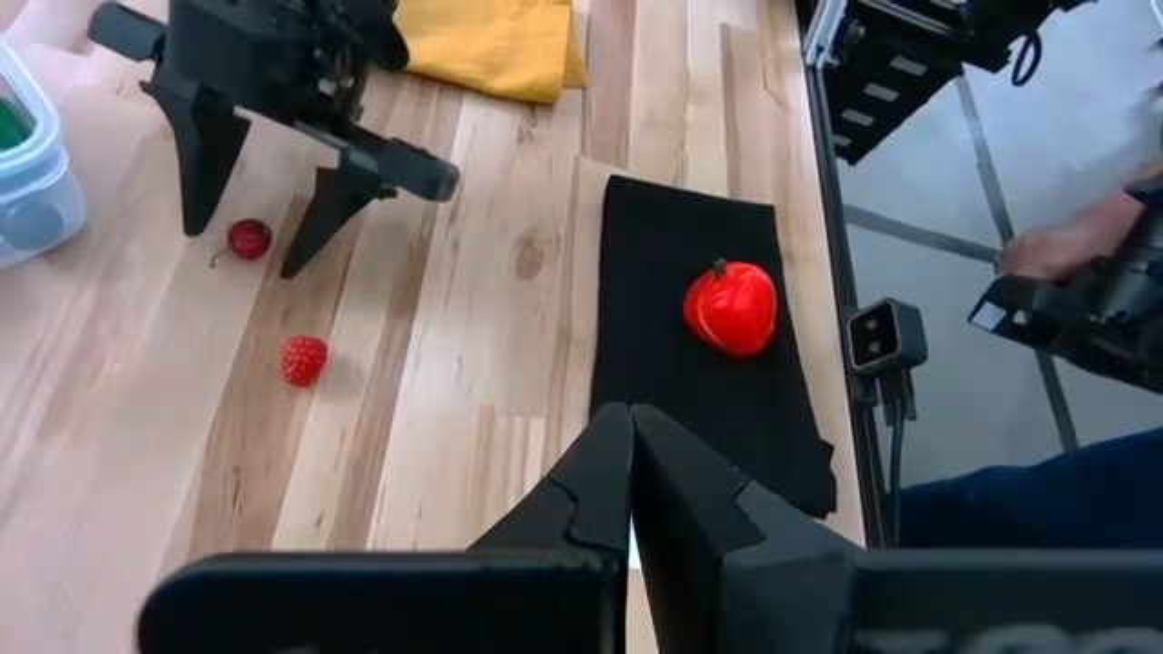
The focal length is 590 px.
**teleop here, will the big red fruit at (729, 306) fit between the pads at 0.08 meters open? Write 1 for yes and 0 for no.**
1

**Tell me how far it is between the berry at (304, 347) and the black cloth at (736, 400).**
0.261 meters

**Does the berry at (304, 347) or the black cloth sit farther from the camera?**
the black cloth

